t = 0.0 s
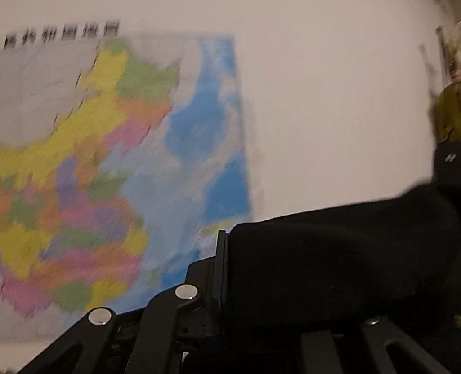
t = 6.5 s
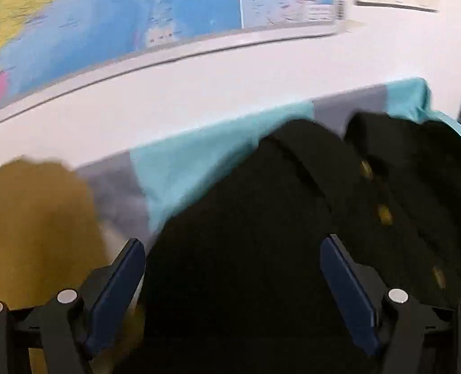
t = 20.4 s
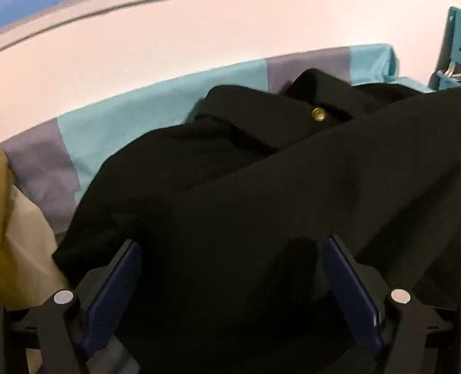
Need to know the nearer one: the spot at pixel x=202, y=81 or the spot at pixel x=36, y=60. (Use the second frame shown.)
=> The spot at pixel x=36, y=60
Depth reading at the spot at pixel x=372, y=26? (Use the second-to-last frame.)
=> Approx. 0.305m
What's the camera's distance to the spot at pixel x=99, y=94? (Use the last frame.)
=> Approx. 0.242m
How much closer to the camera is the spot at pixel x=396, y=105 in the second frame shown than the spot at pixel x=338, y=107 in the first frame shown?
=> 0.286m
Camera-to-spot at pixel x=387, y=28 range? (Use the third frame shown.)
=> Approx. 0.381m
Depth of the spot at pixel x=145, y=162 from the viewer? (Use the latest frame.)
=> Approx. 0.207m
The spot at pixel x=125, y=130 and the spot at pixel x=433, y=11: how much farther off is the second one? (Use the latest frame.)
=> Approx. 0.155m
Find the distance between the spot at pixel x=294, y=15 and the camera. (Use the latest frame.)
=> Approx. 0.290m
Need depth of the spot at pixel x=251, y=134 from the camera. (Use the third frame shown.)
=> Approx. 0.216m
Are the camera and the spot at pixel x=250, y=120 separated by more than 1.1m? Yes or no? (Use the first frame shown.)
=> No
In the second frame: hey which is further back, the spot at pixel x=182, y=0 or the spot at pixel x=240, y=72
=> The spot at pixel x=240, y=72
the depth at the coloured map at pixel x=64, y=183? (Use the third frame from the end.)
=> Approx. 0.436m
